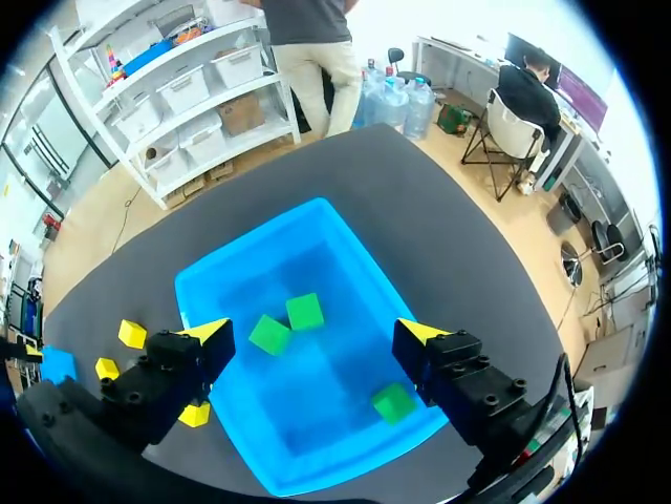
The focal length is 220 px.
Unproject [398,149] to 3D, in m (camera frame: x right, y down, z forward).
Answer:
(0.129, -0.161, 0.334)

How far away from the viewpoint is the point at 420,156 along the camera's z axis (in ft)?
1.05

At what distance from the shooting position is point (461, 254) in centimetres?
23.9

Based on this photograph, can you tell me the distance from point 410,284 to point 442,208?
0.404ft

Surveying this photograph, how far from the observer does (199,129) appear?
1083mm

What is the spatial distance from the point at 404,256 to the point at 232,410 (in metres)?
0.24

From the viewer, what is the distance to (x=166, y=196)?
1324mm

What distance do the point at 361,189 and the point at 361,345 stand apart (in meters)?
0.20

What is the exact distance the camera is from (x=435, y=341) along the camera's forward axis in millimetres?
83

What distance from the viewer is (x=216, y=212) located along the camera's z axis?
311 millimetres

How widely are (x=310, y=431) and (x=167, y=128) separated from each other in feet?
4.68

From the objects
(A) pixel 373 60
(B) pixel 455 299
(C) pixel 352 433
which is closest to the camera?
(C) pixel 352 433

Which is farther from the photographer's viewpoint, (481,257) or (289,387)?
(481,257)

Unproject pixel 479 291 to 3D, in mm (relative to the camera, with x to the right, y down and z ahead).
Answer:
(189, 56, 214)

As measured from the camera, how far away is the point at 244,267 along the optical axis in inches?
8.56

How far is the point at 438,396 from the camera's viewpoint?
0.220 ft

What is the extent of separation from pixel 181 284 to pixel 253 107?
1.45 m

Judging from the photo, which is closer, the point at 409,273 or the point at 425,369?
the point at 425,369

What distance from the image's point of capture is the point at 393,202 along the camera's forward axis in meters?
0.28

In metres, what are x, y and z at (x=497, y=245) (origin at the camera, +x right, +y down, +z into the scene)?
(0.242, 0.000, 0.237)

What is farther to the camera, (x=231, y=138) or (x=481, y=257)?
(x=231, y=138)

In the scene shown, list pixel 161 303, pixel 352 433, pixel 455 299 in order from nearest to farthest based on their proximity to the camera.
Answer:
pixel 352 433 < pixel 455 299 < pixel 161 303

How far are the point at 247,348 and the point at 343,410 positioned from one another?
0.391 feet
